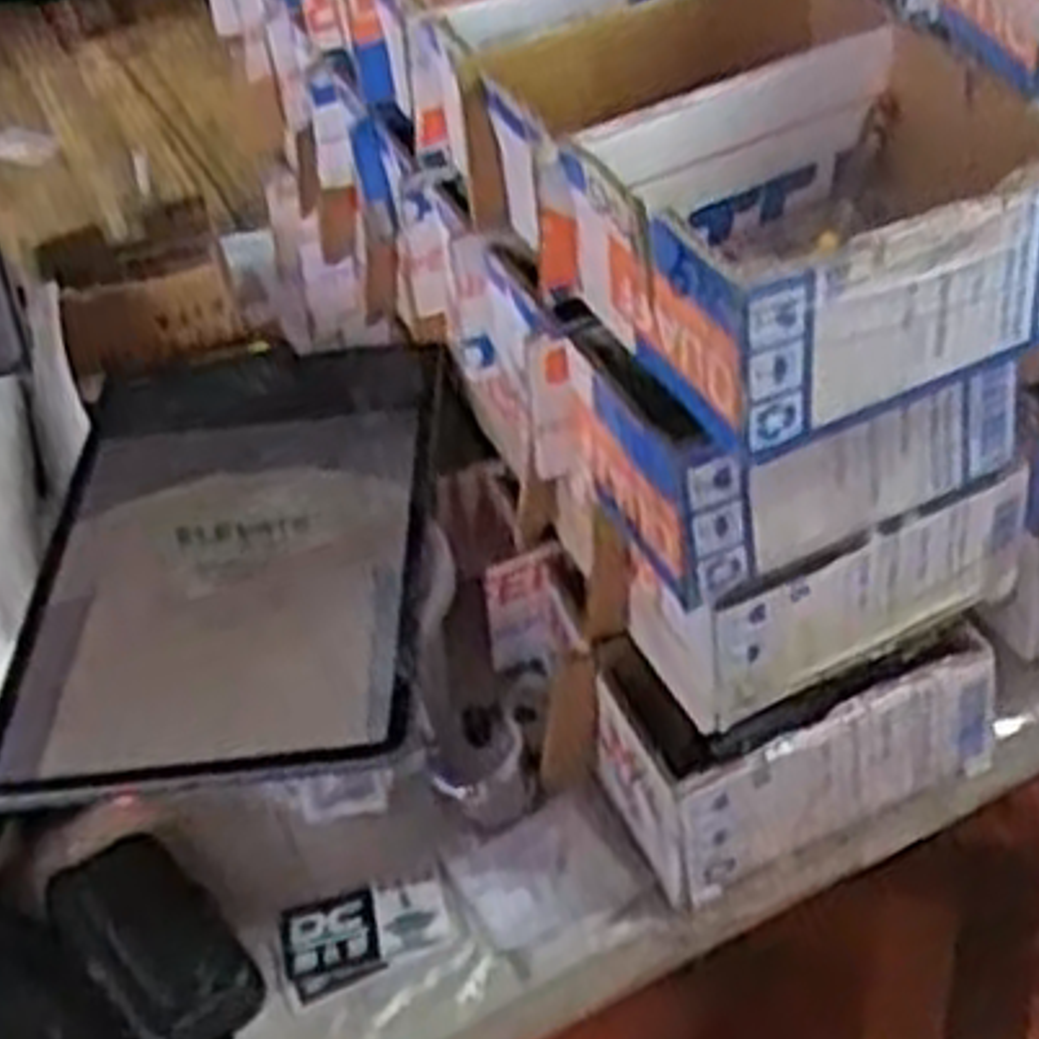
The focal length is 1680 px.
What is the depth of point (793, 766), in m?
0.683
